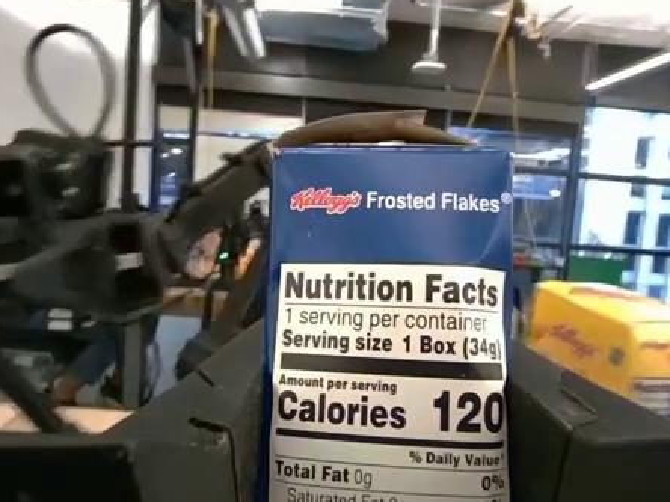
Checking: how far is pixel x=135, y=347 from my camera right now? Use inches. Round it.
63
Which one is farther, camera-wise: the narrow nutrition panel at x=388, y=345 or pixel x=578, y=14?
pixel x=578, y=14
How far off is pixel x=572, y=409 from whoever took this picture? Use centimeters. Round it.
6
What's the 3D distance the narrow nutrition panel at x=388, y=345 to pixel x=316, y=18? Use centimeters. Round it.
402
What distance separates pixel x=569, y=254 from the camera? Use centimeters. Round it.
432
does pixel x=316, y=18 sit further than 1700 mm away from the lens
Yes.
